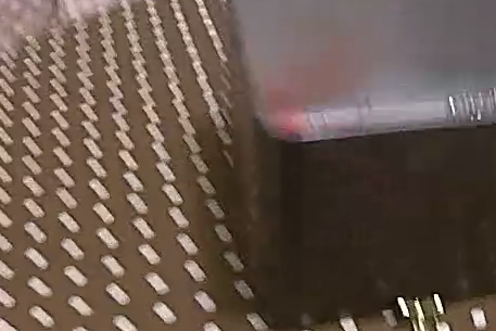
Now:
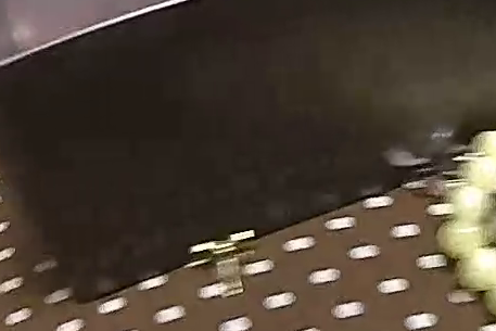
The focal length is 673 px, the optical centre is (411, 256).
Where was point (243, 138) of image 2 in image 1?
[473, 226]
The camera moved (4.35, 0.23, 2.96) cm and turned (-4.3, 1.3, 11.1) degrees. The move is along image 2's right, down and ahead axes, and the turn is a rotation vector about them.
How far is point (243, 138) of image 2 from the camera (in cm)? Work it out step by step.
Same point in image 1: (473, 226)
Lens distortion: too large to triangulate
Depth by eye ≈ 13.5 cm
